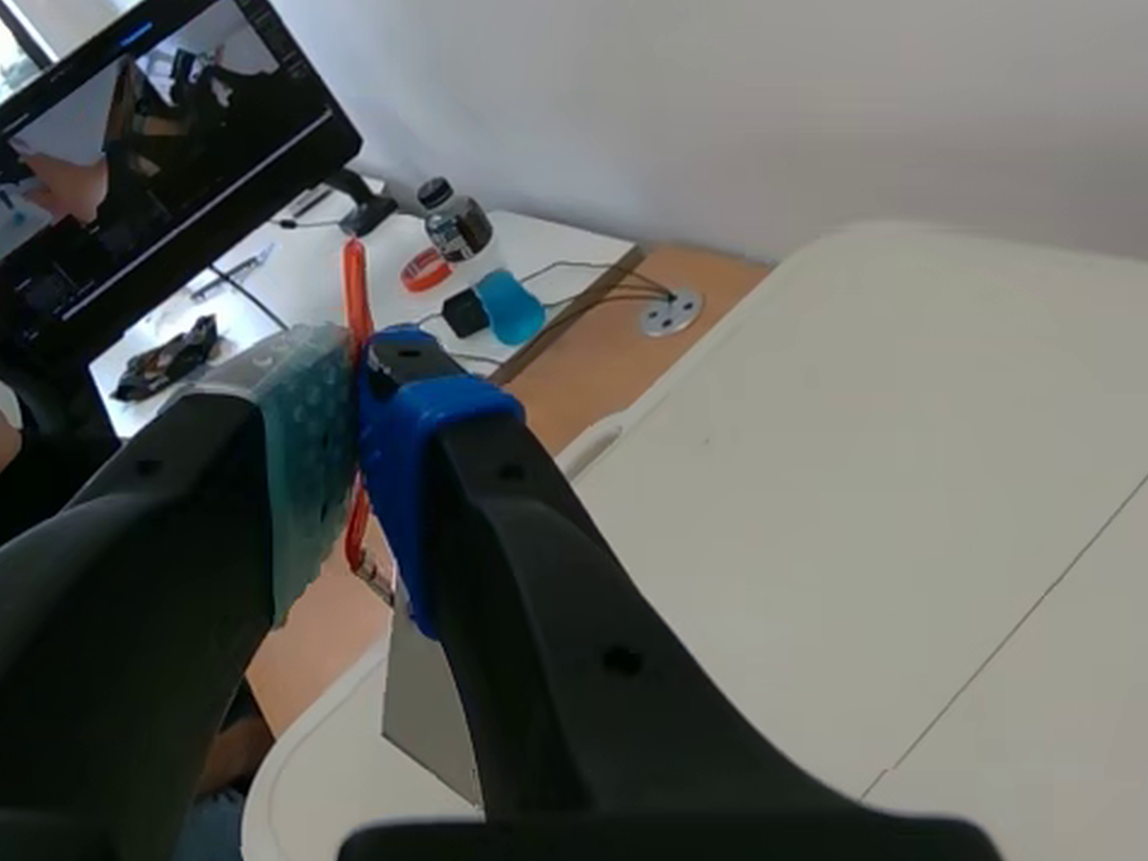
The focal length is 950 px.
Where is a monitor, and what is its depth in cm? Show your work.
Pixel: (150, 150)
Opposite edges: (54, 68), (203, 267)
Apparent size = √((203 − 54)² + (267 − 68)²) = 249 px
Actual size ≈ 36.0 cm
Depth = focal length × actual size ÷ apparent size = 950 × 36.0 ÷ 249 = 137.3 cm
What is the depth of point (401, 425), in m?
0.109
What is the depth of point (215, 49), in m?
1.421
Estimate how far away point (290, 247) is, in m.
1.904
